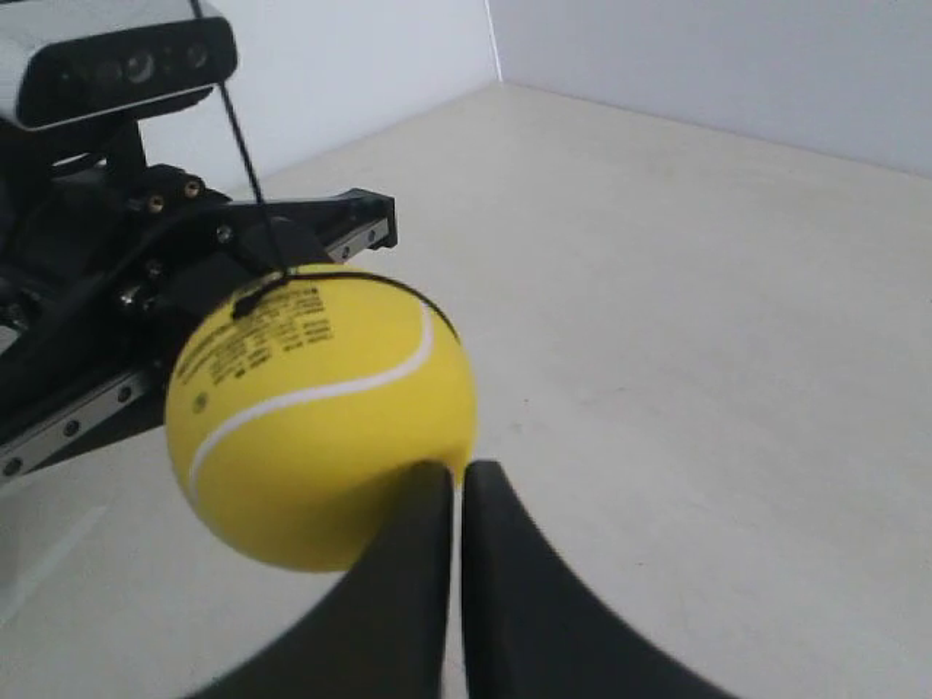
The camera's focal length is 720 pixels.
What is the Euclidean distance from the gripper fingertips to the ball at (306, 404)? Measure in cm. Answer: 3.1 cm
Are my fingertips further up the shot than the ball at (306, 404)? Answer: no
